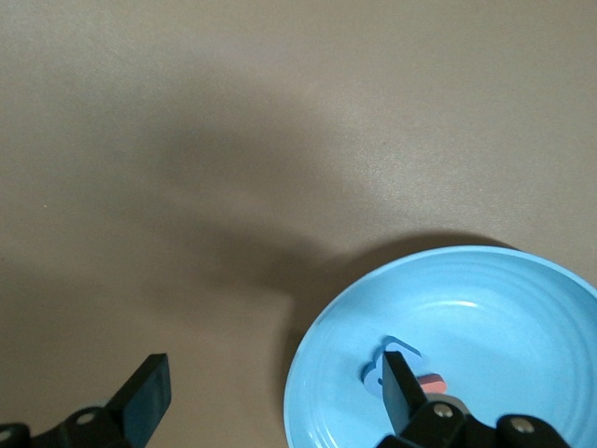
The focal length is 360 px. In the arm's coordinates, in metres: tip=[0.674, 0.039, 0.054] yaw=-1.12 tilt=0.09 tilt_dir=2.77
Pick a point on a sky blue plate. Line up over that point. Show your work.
Sky blue plate: at (504, 308)
Spot straight below the gripper: (287, 307)
Error right in the image ≈ 0.127 m
Error up in the image ≈ 0.002 m
Image right, in the arm's axes = (cos(yaw), sin(yaw)) = (cos(-1.12), sin(-1.12)) = (0.436, -0.900)
Image up, in the arm's axes = (-sin(yaw), cos(yaw)) = (0.900, 0.436)
Move = error right × image right + error up × image up = 0.127 × (0.436, -0.900) + 0.002 × (0.900, 0.436) = (0.057, -0.113) m
New position = tip + move = (0.674, 0.039) + (0.057, -0.113) = (0.731, -0.074) m
Length of the move = √(0.057² + (-0.113)²) = 0.127 m
Lined up to begin with (within 0.02 m)? 0.127 ≥ 0.02, so no
